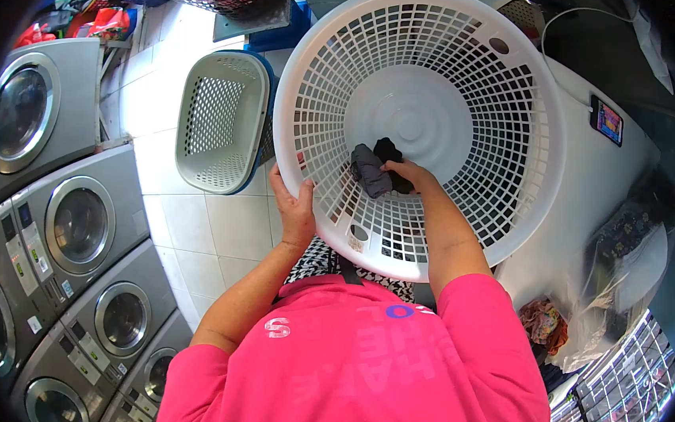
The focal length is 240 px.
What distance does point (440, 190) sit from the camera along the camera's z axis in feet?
1.305

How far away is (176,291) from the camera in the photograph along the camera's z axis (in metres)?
1.744

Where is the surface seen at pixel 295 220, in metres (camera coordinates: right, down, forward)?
(-0.058, 0.013, 0.333)

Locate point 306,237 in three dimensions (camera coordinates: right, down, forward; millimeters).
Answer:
(-44, 37, 348)

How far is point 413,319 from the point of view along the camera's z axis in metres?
0.229

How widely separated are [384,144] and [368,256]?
0.318m

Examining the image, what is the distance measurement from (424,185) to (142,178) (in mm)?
1916

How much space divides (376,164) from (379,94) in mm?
182

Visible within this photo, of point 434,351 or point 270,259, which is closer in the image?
point 434,351

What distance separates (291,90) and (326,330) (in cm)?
30.3

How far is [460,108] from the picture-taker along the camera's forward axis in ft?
1.772

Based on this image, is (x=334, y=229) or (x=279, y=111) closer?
(x=279, y=111)

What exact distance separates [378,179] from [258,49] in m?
0.964

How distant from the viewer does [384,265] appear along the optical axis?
1.230 ft

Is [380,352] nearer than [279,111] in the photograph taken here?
Yes

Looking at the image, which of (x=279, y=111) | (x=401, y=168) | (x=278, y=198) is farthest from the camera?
(x=401, y=168)

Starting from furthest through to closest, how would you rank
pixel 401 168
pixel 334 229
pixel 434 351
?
pixel 401 168 → pixel 334 229 → pixel 434 351

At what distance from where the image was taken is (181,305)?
1854mm

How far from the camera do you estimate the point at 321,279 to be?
41.2 cm

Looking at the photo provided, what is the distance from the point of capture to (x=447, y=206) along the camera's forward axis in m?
0.349

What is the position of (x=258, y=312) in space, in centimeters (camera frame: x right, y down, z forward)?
(-11.5, 14.5, 31.7)

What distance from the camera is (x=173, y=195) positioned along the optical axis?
4.471ft

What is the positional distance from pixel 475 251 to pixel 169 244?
1908mm
